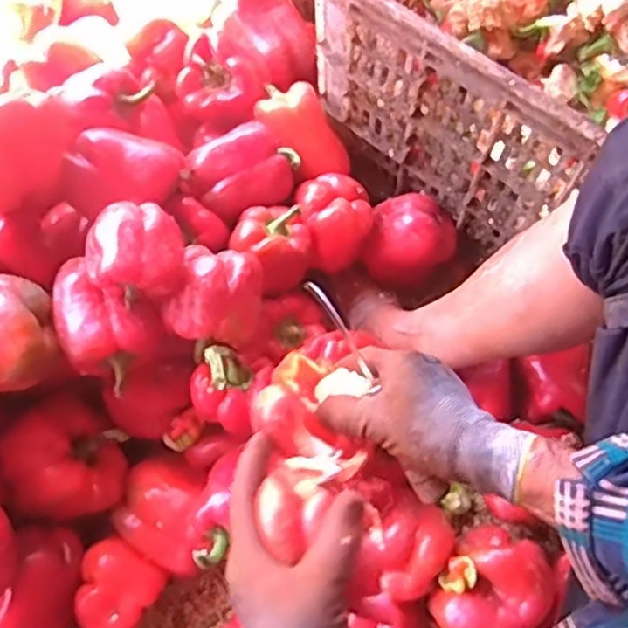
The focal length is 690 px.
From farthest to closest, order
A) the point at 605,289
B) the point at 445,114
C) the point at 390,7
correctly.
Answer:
the point at 445,114 > the point at 390,7 > the point at 605,289

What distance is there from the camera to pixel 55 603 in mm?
680

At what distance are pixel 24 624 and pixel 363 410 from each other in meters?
0.41

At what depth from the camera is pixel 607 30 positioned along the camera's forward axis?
2.197 feet

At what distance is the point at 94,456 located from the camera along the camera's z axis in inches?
28.06

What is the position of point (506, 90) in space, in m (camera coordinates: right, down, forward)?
(0.156, -0.180, 0.529)

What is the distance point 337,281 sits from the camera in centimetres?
76.3

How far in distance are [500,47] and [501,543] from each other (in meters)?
0.51

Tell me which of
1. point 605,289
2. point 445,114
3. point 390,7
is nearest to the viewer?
point 605,289

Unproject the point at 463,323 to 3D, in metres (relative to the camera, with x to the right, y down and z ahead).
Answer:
(0.134, 0.006, 0.595)

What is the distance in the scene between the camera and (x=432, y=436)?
1.458 feet

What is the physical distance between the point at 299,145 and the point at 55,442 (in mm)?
372

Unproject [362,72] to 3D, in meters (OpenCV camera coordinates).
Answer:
(0.051, -0.236, 0.656)

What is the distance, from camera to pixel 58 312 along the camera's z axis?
0.62 metres

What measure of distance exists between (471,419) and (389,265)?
0.31 metres

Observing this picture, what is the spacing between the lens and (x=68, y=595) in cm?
68.9

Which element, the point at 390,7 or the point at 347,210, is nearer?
the point at 390,7

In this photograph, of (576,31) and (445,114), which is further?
(576,31)

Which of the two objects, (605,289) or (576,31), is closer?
(605,289)

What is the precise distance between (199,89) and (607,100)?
42.8 cm

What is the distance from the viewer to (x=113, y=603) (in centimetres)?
68.5

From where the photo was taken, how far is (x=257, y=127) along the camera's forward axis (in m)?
0.68

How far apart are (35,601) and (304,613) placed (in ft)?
1.30
